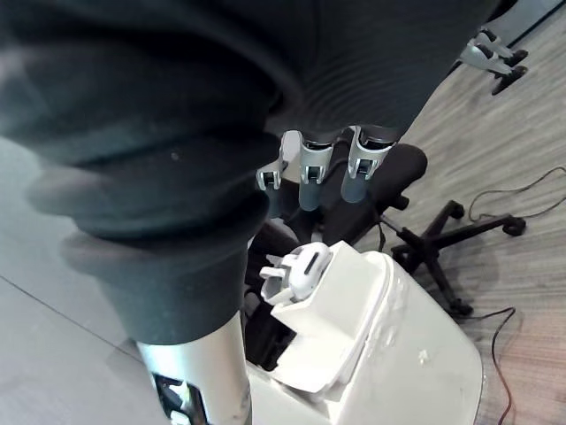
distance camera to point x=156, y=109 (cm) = 4
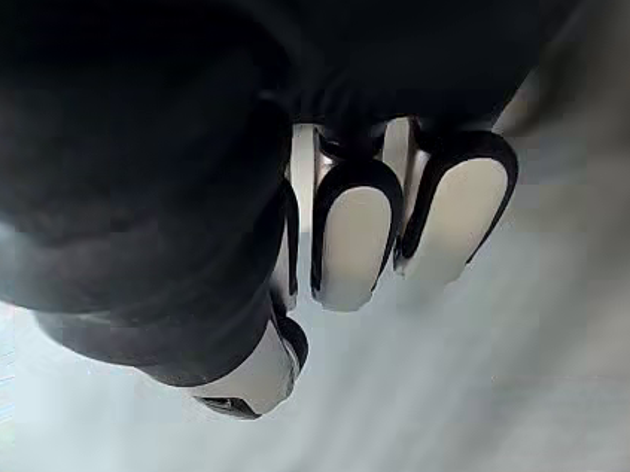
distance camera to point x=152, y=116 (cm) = 5
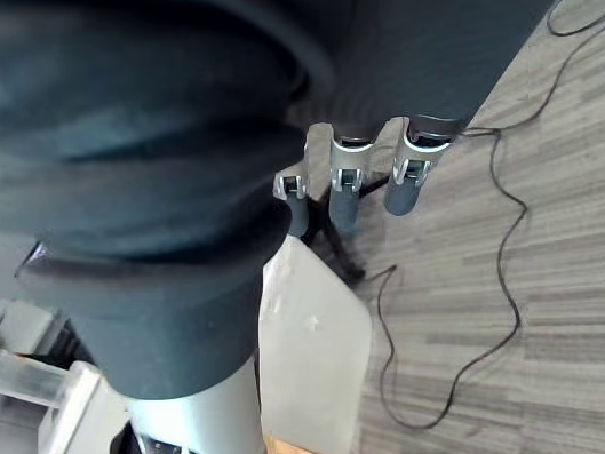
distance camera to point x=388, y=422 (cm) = 78
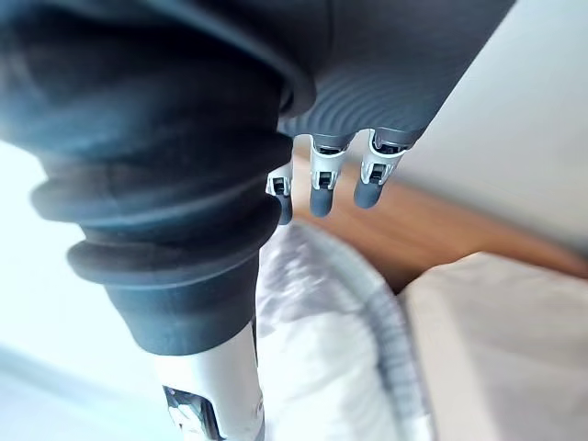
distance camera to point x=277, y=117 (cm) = 6
